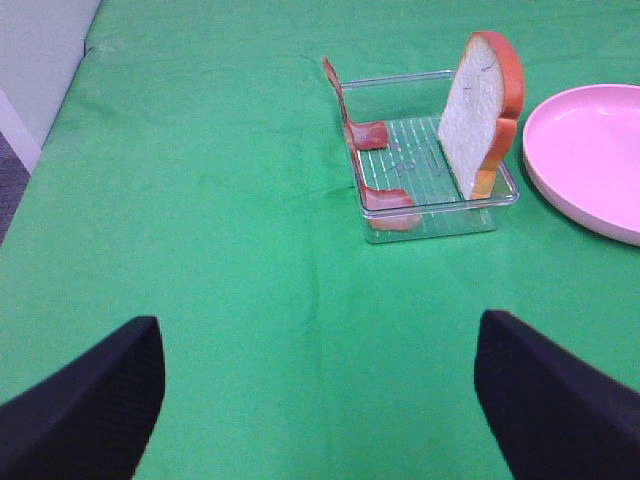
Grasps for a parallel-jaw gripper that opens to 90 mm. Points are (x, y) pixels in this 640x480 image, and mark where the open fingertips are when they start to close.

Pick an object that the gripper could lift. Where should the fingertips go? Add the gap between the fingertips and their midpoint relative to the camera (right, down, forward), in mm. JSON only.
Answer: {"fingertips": [[337, 163], [361, 160]], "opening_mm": 24, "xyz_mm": [31, -56, 485]}

